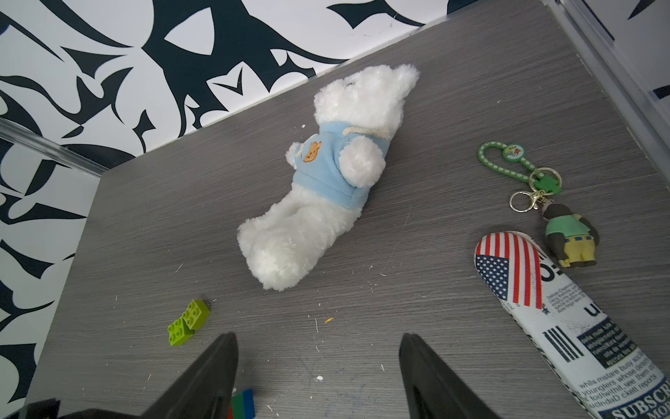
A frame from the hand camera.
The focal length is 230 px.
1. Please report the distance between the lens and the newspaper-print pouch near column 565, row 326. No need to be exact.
I'd estimate 0.20 metres.
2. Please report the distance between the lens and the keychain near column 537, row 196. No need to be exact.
I'd estimate 0.26 metres.
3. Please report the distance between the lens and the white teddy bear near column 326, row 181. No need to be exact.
I'd estimate 0.28 metres.
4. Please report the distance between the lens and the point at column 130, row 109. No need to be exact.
I'd estimate 0.59 metres.
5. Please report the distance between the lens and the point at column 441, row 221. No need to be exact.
I'd estimate 0.30 metres.
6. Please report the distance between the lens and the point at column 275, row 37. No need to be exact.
I'd estimate 0.47 metres.
